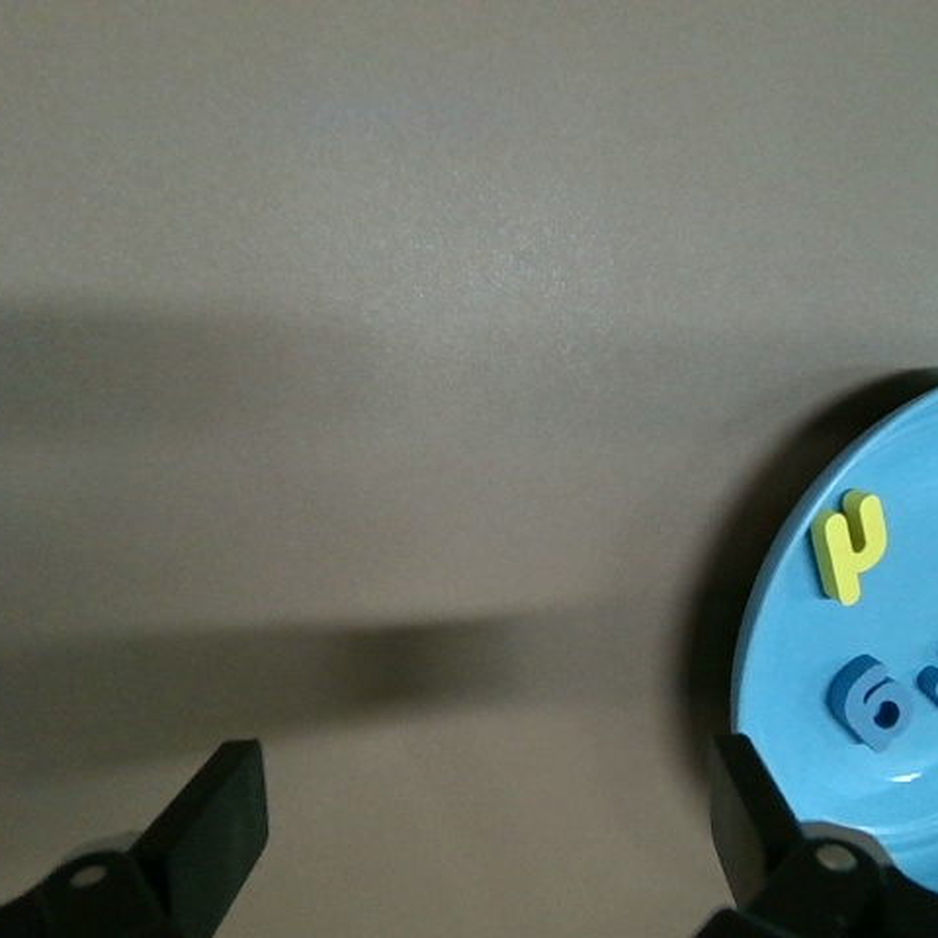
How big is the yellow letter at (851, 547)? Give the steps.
Real size ≈ 3.2 cm
Edges: (842, 498), (860, 593)
Size in pixels = √((860 − 842)² + (593 − 498)²) = 97 px
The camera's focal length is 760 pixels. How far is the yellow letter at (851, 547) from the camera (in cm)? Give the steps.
Distance from the camera = focal length × real size / size in pixels = 760 × 3.2 / 97 = 25.1 cm
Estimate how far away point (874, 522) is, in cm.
24.4
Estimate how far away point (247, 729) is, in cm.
20.4
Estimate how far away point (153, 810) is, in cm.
20.0
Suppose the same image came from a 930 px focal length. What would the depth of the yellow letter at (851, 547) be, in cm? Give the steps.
Distance from the camera = focal length × real size / size in pixels = 930 × 3.2 / 97 = 30.7 cm
